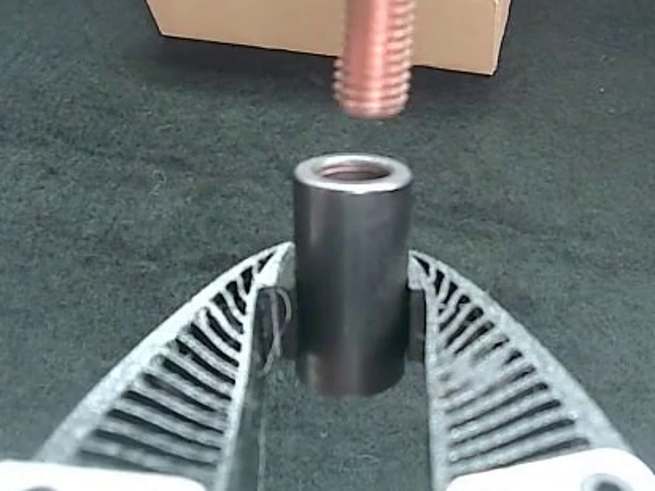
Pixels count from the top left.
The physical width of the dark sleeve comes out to 0.02 m.
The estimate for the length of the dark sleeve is 0.04 m.
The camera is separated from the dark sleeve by 0.11 m.
